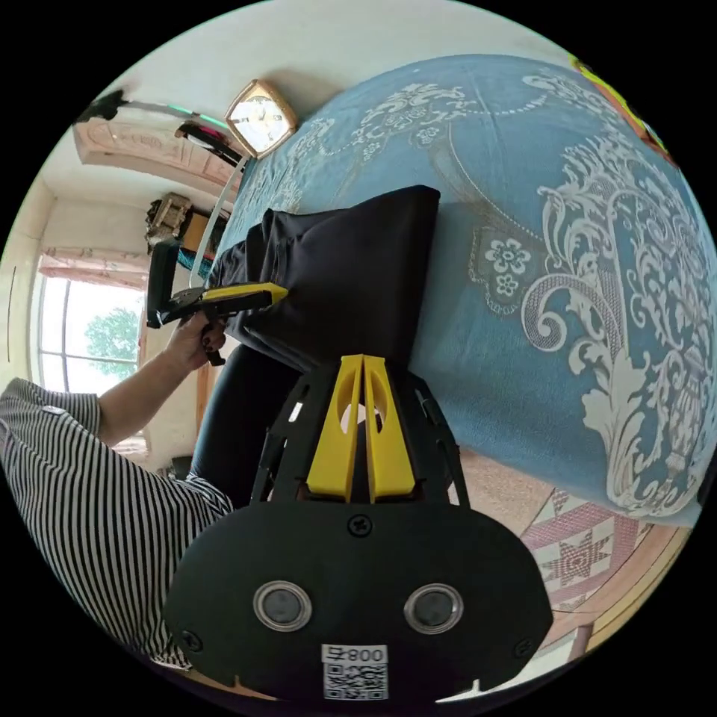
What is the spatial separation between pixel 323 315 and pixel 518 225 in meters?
0.27

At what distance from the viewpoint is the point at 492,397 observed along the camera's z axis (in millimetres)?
174

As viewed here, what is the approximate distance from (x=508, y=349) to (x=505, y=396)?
4.3 cm

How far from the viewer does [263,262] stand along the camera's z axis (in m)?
0.48

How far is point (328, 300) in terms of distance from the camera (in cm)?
27.7

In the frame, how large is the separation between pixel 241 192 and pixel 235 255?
31.79 inches

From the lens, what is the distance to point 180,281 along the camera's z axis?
7.785ft

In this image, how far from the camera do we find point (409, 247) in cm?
20.5

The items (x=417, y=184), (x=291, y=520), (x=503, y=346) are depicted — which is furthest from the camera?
(x=417, y=184)

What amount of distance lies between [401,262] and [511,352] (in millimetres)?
145

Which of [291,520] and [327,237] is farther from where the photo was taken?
[327,237]

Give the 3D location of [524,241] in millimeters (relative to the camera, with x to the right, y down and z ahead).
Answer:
(169, -127, 155)

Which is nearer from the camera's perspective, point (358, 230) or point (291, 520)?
point (291, 520)

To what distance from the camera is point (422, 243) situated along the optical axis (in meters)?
0.20

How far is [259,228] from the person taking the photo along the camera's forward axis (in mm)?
496

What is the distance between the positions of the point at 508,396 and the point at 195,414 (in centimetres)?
455.9

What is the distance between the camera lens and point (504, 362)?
16.8 centimetres

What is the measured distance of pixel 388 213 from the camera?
8.50 inches

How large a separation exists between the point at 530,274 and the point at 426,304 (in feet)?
0.38

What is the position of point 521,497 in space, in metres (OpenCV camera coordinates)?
(0.672, 0.555, 0.621)

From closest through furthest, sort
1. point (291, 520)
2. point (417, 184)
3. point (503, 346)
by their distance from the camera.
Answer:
point (291, 520) < point (503, 346) < point (417, 184)

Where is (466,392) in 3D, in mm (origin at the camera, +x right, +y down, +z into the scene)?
(102, 27, 189)

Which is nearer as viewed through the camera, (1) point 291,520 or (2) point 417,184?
(1) point 291,520
